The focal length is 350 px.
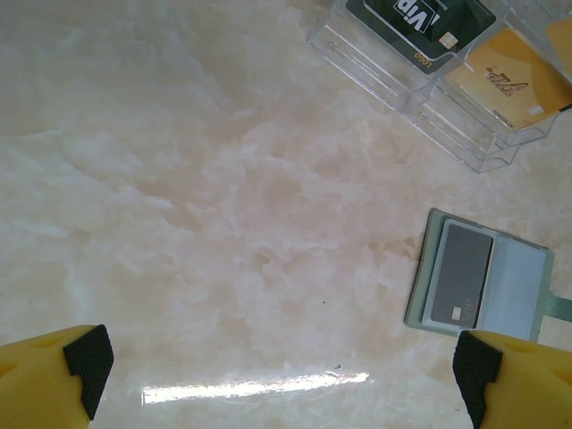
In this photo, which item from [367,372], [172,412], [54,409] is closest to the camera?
[54,409]

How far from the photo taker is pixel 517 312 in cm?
33.6

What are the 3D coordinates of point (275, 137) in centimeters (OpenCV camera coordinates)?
(-0.3, -6.0, 26.4)

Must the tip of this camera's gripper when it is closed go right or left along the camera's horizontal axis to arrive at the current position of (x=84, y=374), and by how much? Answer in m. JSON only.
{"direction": "left", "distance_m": 0.047}

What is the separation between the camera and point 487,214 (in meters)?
0.331

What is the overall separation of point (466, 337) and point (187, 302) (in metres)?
0.195

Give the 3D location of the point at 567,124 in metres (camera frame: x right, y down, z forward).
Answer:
(0.300, -0.097, 0.364)

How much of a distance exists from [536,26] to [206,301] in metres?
0.302

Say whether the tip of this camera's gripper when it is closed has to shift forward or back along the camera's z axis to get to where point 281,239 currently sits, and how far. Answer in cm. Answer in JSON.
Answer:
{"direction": "forward", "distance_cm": 17.3}

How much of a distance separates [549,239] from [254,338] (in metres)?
0.319

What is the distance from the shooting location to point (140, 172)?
23.5cm

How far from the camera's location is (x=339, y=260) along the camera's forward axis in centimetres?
28.2

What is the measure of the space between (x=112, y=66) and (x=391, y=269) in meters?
0.259

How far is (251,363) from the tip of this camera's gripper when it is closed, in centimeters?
18.3

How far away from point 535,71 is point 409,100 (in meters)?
0.089

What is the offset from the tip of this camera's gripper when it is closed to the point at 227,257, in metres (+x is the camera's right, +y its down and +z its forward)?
(-0.039, -0.005, 0.160)

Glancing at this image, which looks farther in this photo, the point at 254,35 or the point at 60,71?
the point at 254,35

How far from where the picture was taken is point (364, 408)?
0.291 m

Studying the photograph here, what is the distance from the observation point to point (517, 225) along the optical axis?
0.344m

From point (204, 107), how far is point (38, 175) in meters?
0.113

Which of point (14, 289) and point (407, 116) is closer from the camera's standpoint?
point (14, 289)

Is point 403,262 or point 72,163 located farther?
point 403,262

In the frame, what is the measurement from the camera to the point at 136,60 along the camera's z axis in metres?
0.233

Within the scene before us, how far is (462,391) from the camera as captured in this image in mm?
91

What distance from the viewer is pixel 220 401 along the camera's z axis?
0.253 metres

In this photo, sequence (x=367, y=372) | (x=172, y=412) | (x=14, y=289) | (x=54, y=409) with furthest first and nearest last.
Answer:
(x=367, y=372)
(x=172, y=412)
(x=14, y=289)
(x=54, y=409)

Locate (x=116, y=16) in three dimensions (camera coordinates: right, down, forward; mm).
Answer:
(-107, -132, 229)
